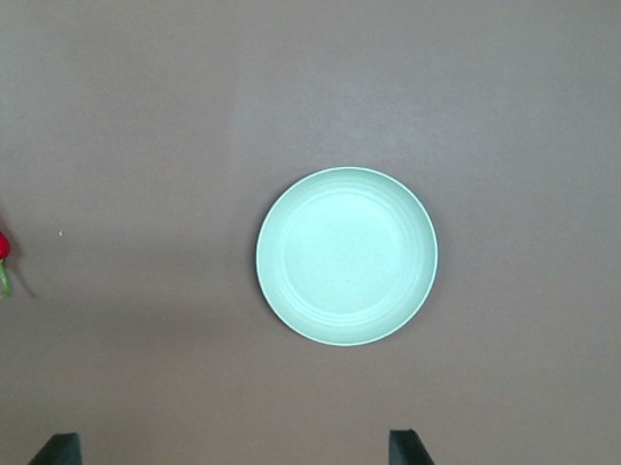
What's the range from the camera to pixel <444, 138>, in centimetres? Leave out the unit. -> 66.4
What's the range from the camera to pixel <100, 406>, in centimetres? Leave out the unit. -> 67.3
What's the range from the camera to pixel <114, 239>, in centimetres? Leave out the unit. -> 65.2
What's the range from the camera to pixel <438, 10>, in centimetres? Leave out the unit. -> 64.8
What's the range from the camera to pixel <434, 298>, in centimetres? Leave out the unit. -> 68.4
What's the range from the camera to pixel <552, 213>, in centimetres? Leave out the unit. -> 68.2
